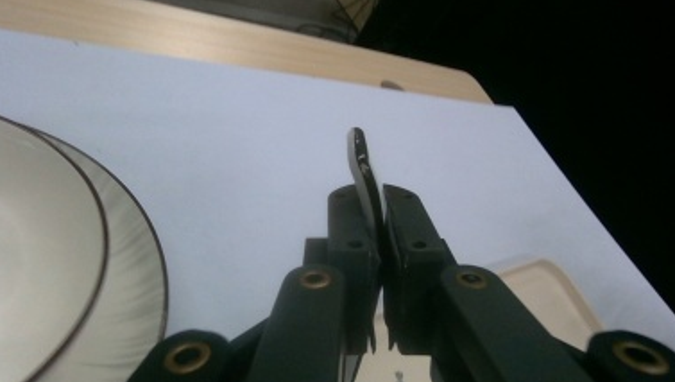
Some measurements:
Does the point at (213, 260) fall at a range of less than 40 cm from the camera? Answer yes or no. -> yes
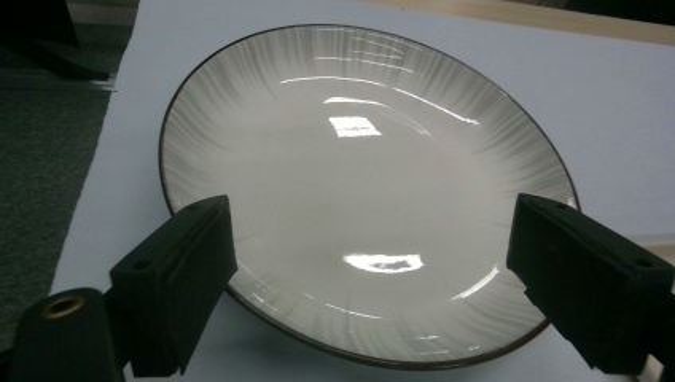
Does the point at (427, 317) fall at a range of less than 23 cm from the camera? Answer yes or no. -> yes
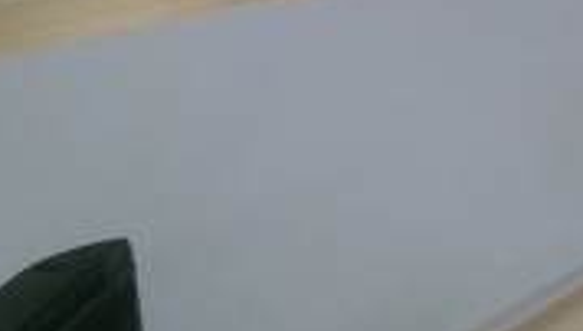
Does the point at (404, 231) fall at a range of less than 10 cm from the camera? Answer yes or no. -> no
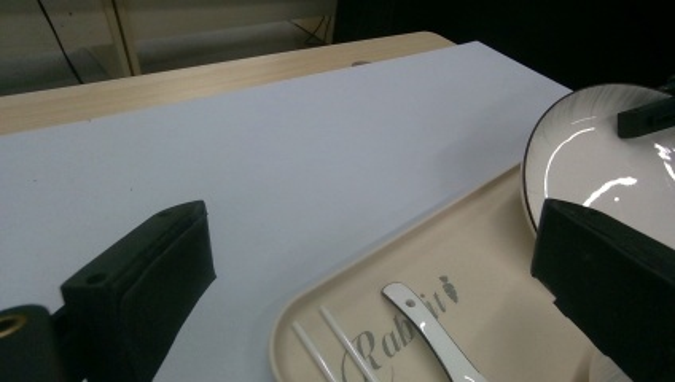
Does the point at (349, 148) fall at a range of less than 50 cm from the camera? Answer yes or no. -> yes
